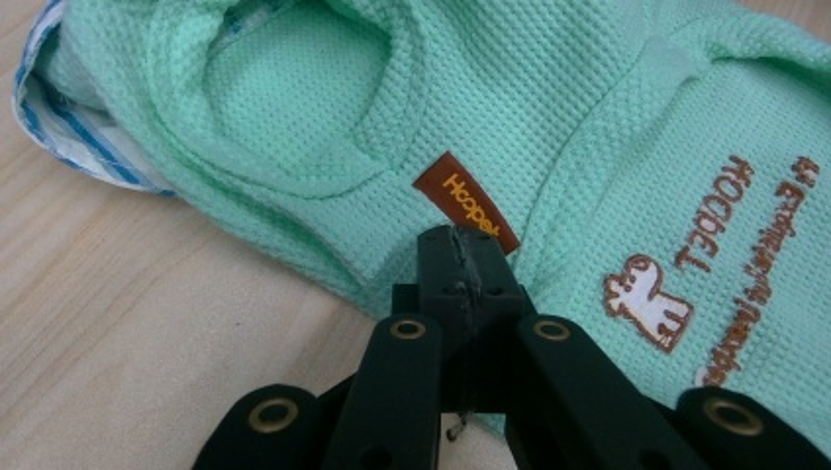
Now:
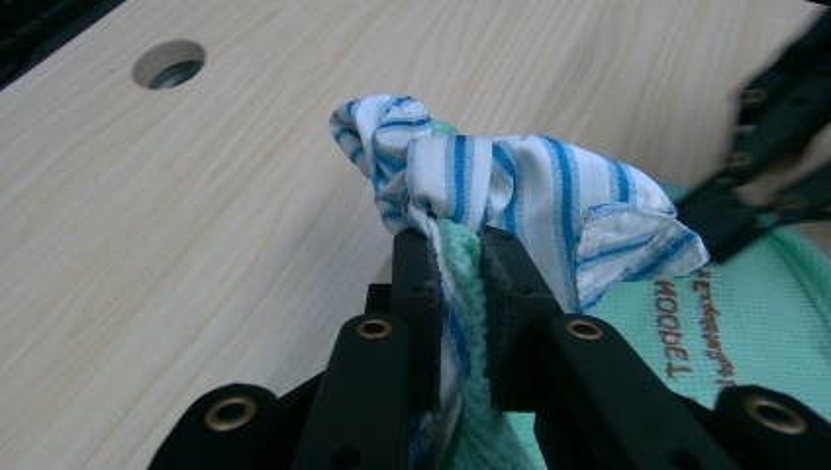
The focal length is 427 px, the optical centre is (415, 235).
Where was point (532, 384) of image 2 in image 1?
on the gripper
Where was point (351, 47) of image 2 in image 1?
out of view
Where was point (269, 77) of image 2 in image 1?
out of view
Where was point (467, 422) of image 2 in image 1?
moved
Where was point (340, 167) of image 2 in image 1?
out of view
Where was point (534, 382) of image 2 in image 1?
on the gripper
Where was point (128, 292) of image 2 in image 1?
out of view
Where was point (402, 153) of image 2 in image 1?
out of view
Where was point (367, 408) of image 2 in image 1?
on the gripper
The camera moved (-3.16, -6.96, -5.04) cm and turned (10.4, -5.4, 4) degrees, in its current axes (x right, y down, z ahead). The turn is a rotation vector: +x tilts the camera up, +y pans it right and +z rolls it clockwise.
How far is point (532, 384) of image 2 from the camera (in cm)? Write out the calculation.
Match in image 1: it moves with the camera, so can't triangulate
Depth by eye ≈ 7.9 cm
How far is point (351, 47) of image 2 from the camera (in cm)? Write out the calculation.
Match in image 1: out of view, so can't triangulate
Depth by eye ≈ 28.8 cm
